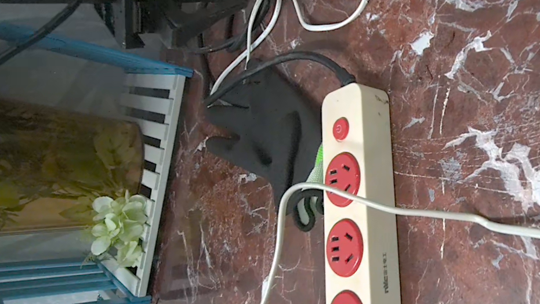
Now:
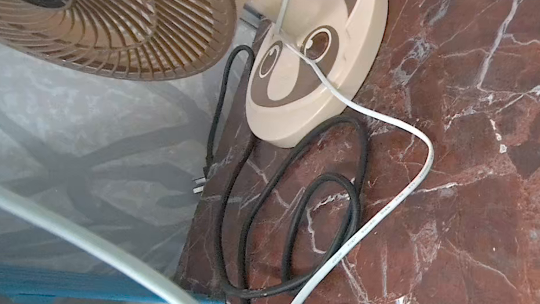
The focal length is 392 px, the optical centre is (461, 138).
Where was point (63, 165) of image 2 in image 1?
out of view
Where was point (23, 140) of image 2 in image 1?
out of view
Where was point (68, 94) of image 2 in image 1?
out of view
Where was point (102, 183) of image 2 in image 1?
out of view
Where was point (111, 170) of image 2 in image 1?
out of view
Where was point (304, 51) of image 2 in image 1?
out of view
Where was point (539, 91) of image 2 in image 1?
out of view
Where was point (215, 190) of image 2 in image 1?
out of view
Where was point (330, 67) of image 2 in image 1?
out of view
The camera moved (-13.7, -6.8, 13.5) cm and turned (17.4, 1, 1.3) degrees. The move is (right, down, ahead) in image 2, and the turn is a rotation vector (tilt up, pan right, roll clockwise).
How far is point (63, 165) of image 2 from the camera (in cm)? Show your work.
In image 1: out of view, so can't triangulate
Estimated depth: about 45.7 cm
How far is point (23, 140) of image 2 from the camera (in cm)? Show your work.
In image 1: out of view, so can't triangulate
Estimated depth: about 43.3 cm
